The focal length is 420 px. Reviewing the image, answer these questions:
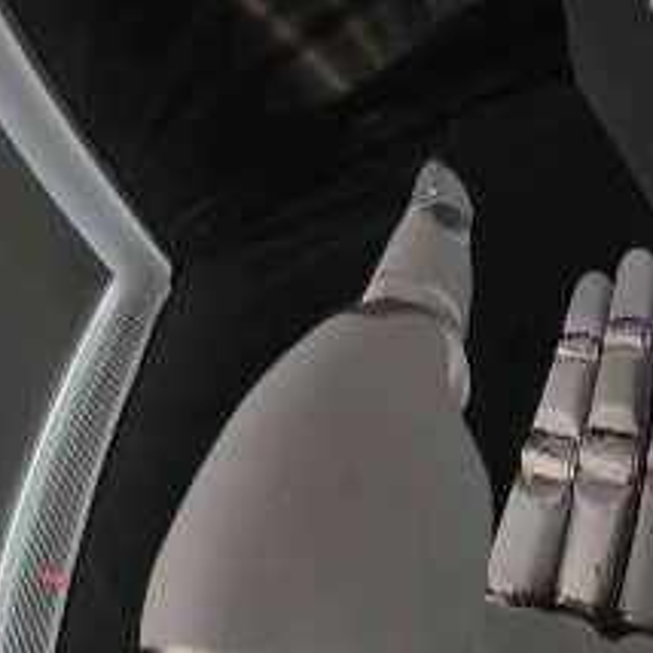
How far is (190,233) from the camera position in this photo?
188.5 cm

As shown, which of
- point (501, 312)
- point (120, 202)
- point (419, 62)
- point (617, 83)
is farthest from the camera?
point (120, 202)

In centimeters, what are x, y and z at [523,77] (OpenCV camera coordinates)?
(55.3, -62.4, 108.5)

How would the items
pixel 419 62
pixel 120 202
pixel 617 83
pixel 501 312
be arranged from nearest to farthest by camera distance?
pixel 617 83, pixel 501 312, pixel 419 62, pixel 120 202

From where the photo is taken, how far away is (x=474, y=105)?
1.189m

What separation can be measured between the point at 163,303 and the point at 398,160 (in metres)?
1.245

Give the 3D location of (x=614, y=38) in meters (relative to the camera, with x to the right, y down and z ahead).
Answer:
(0.265, -0.243, 0.310)

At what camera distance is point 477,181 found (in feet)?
3.428

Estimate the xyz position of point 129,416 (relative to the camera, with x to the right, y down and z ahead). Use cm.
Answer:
(-86.8, 28.8, 175.4)

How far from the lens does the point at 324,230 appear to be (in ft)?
4.542

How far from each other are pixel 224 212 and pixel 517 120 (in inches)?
46.81

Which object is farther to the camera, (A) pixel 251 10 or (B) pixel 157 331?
(B) pixel 157 331

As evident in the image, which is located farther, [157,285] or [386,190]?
[157,285]

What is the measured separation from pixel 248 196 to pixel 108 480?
1103 millimetres

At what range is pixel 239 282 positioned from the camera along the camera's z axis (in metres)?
1.591

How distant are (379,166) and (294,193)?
1.299 feet

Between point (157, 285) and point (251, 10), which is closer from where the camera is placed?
point (251, 10)

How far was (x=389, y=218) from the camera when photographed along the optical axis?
1.189m

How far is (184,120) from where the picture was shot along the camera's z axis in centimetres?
149.2

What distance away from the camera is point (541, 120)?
101.9cm

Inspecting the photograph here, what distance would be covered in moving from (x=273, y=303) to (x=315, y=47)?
0.656 m

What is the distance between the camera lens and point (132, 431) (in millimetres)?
1685

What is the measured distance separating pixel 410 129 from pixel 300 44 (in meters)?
0.417
